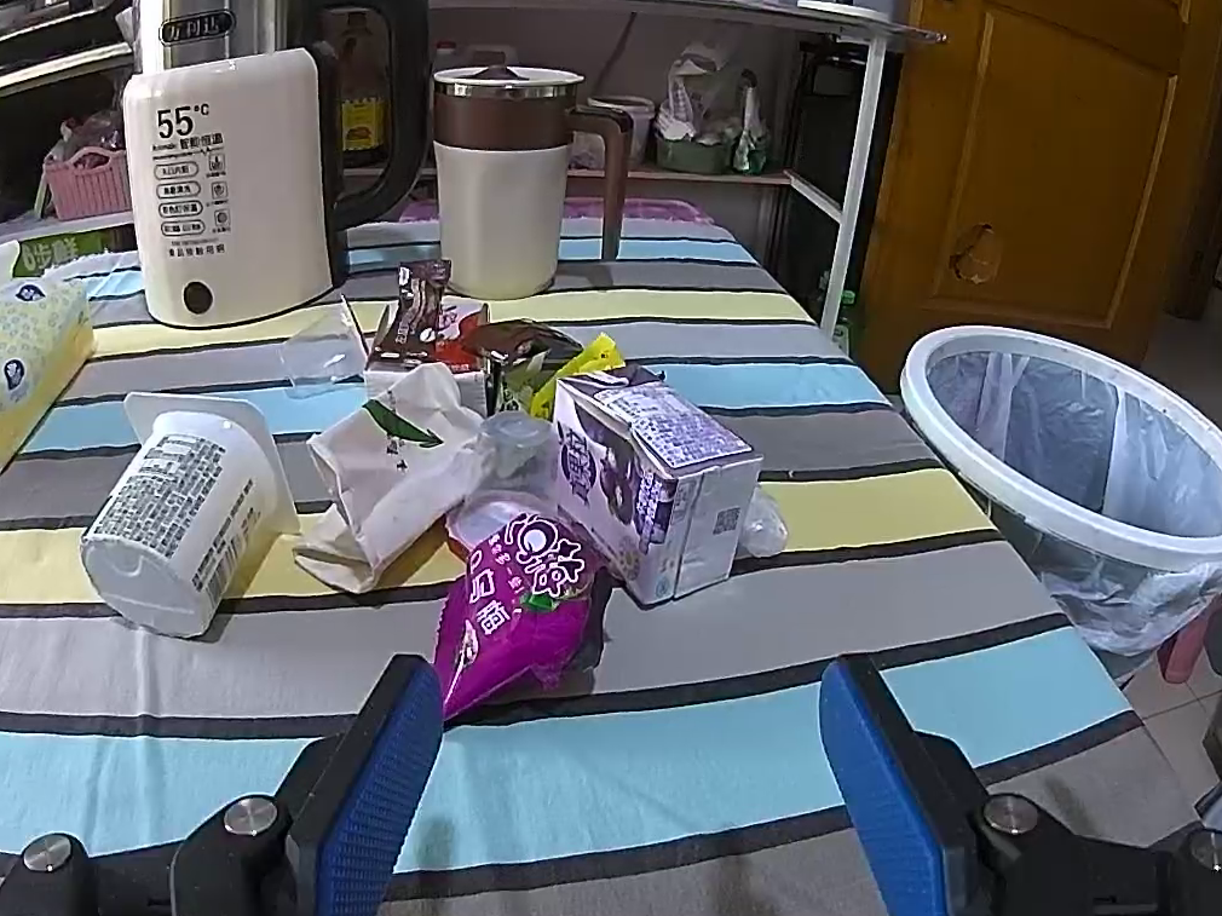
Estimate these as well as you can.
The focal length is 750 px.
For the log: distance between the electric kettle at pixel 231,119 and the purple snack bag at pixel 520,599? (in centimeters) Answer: 33.3 cm.
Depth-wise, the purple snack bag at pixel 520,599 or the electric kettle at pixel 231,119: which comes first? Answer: The purple snack bag.
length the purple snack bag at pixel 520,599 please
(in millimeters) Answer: 59 mm.
